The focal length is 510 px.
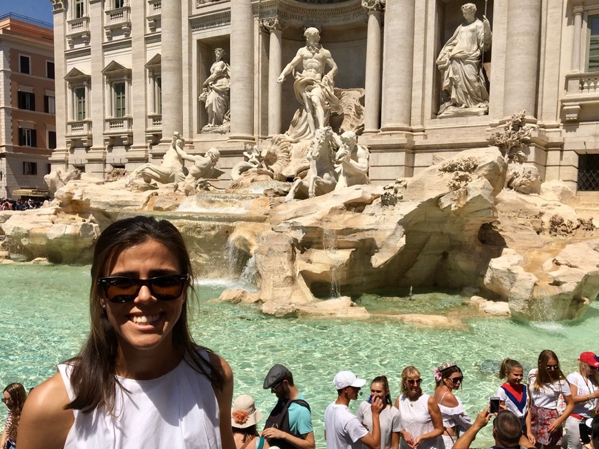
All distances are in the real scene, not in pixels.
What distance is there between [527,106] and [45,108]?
28.7 m

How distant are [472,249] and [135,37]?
16.1 m

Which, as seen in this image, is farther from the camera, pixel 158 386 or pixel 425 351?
pixel 425 351

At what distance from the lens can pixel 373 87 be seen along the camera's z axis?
47.7 ft

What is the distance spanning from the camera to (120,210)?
39.0ft

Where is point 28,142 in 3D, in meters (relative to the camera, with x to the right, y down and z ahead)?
(-16.00, -4.84, 30.25)

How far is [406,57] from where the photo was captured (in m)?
13.5

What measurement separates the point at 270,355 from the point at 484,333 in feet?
9.33

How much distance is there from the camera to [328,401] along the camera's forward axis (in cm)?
452

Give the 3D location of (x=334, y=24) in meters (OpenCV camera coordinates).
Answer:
(1.11, -6.40, 16.36)

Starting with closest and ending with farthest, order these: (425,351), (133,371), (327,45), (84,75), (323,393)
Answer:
(133,371), (323,393), (425,351), (327,45), (84,75)

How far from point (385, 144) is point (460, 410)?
10848mm

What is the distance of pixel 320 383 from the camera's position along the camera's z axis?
4.89m

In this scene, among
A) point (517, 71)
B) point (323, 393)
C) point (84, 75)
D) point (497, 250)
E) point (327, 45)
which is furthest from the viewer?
point (84, 75)

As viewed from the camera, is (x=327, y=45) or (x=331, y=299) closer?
(x=331, y=299)

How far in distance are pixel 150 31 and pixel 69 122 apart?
19.9ft

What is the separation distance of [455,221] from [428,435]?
6.28 m

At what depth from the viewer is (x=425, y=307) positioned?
8.05 meters

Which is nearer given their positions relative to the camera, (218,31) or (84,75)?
(218,31)

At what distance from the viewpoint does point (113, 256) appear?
4.37 feet

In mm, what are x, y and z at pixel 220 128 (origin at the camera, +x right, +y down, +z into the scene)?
(-2725, -3308, 17703)

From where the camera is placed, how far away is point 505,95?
1223cm

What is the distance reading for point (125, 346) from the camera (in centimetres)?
133
